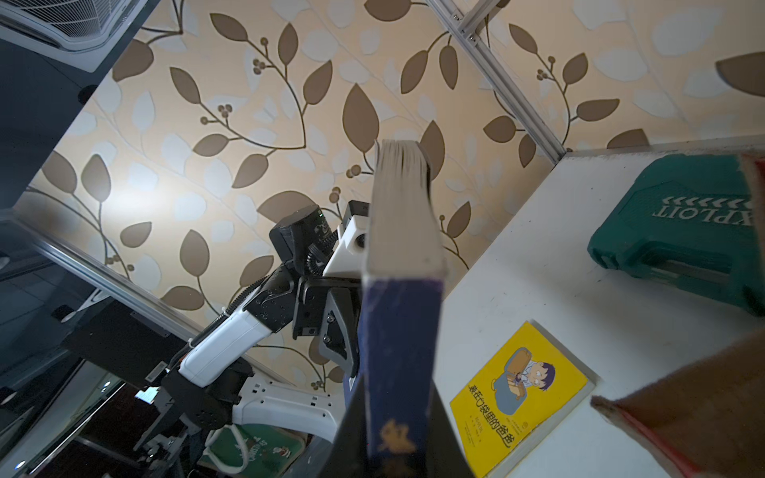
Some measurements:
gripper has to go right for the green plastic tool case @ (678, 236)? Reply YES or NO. YES.
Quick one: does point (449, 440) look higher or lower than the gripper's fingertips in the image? In the image, point (449, 440) appears lower than the gripper's fingertips.
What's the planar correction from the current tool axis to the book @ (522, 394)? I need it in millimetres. The in-plane displacement from the gripper axis to the book @ (522, 394) amounts to 204 millimetres to the right and 305 millimetres down.
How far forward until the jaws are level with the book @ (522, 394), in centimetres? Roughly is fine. 21 centimetres.
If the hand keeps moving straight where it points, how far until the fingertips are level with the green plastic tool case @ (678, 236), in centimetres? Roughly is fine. Roughly 24 centimetres ahead of the tips.
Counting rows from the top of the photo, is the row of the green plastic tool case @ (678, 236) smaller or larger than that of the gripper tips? The row number is smaller for the green plastic tool case @ (678, 236).
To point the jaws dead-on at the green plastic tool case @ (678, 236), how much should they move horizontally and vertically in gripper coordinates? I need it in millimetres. Shift 368 millimetres to the right and 67 millimetres down.
